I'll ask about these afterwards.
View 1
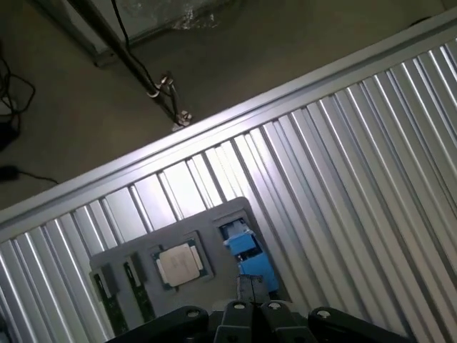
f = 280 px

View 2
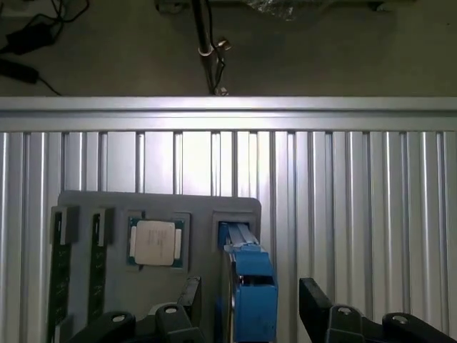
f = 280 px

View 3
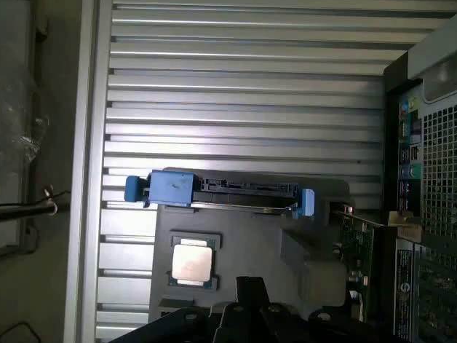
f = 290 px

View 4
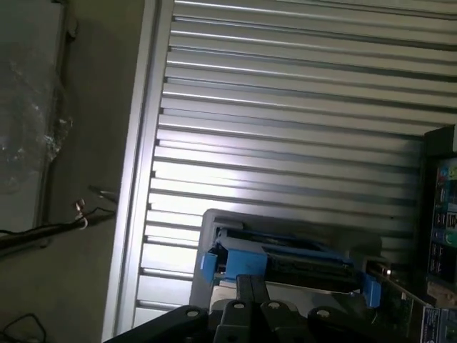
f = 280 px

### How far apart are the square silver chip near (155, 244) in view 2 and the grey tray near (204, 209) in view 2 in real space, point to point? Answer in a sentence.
The direct distance between the square silver chip near (155, 244) in view 2 and the grey tray near (204, 209) in view 2 works out to 5.7 cm.

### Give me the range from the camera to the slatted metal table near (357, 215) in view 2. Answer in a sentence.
The slatted metal table near (357, 215) in view 2 lies at roughly 29.3 cm from the camera.

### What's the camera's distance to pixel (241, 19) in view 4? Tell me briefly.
The scene depth at pixel (241, 19) in view 4 is 35.6 cm.

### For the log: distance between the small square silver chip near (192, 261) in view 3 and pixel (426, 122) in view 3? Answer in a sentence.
From the small square silver chip near (192, 261) in view 3 to pixel (426, 122) in view 3 it is 27.0 cm.

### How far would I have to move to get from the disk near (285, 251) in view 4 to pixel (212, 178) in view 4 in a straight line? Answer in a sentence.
The disk near (285, 251) in view 4 and pixel (212, 178) in view 4 are 15.4 cm apart.

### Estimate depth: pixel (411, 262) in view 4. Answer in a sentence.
Pixel (411, 262) in view 4 lies at roughly 33.8 cm from the camera.

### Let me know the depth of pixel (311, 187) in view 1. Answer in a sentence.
The image puts pixel (311, 187) in view 1 at a depth of 34.9 cm.

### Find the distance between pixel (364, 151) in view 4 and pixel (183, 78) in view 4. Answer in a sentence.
Going straight from pixel (364, 151) in view 4 to pixel (183, 78) in view 4 covers 24.2 cm.

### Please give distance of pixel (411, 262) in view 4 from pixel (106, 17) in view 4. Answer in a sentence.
The Euclidean distance from pixel (411, 262) in view 4 to pixel (106, 17) in view 4 measures 141.0 cm.

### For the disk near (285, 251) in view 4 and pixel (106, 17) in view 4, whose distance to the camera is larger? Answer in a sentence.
Between the disk near (285, 251) in view 4 and pixel (106, 17) in view 4, the more distant from the lens is pixel (106, 17) in view 4.

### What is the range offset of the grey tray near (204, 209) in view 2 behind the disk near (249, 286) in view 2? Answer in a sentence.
Behind the disk near (249, 286) in view 2, at a greater camera distance, sits the grey tray near (204, 209) in view 2, by 15.3 cm.

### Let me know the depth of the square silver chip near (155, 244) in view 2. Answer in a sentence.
In camera coordinates, the square silver chip near (155, 244) in view 2 has a depth of 26.7 cm.

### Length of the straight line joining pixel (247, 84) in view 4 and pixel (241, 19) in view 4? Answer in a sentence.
The real-world distance between pixel (247, 84) in view 4 and pixel (241, 19) in view 4 is approximately 8.6 cm.

